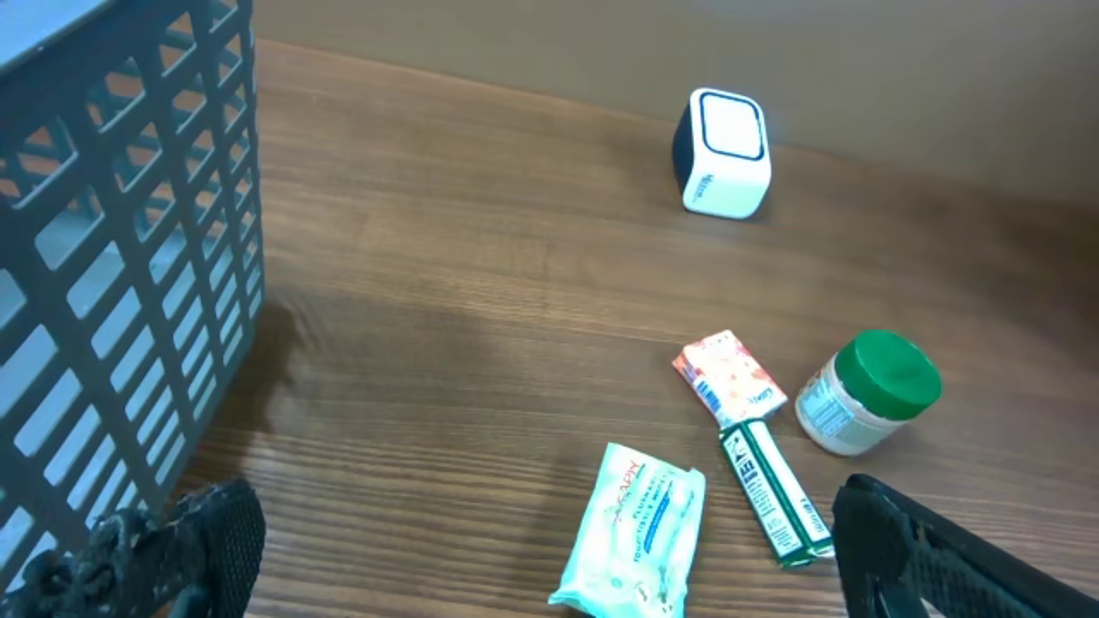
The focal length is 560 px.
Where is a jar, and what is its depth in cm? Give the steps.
Pixel: (876, 385)
Opposite edges: (813, 438), (920, 348)
Apparent span = √((920 - 813)² + (438 - 348)²) = 140 px
True span ≈ 10.0 cm
Distance from the camera = focal length · true span / apparent span = 560 · 10.0 / 140 = 40.0 cm
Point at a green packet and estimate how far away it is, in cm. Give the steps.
Pixel: (799, 538)
Opposite edges: (752, 506), (797, 484)
Apparent span = √((797 - 752)² + (506 - 484)²) = 50 px
True span ≈ 3.3 cm
Distance from the camera = focal length · true span / apparent span = 560 · 3.3 / 50 = 37.0 cm
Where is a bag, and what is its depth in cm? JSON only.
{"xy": [624, 581], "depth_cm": 30.7}
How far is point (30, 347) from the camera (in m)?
0.179
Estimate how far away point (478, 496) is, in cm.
35.3
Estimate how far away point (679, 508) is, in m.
0.348
